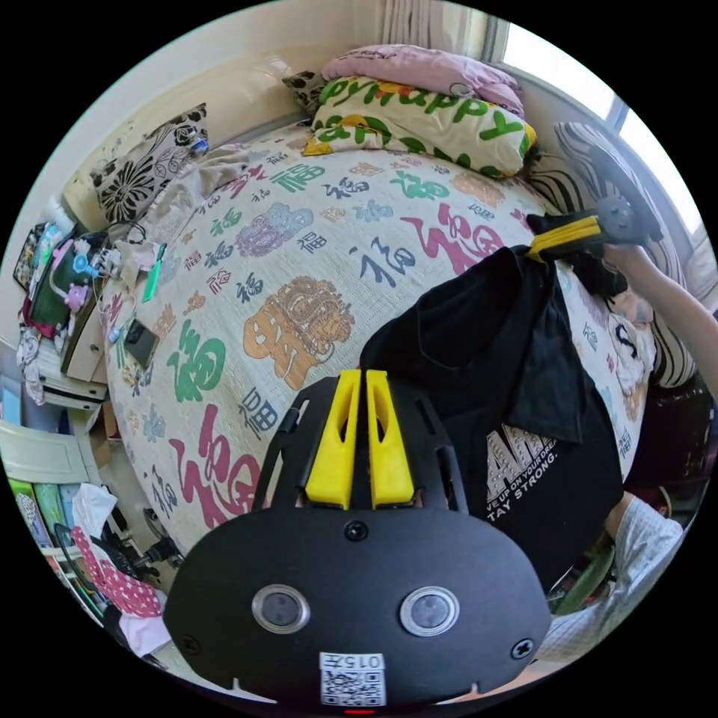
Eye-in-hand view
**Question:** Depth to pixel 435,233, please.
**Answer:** 40.0 cm

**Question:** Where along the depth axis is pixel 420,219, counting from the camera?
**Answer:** 41.4 cm

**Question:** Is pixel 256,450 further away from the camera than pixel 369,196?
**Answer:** Nope

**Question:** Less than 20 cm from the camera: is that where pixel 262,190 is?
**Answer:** Nope

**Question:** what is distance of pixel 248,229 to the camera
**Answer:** 42.7 cm

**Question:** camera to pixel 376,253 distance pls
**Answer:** 38.7 cm

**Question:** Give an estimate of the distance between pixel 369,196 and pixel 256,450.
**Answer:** 62.2 cm

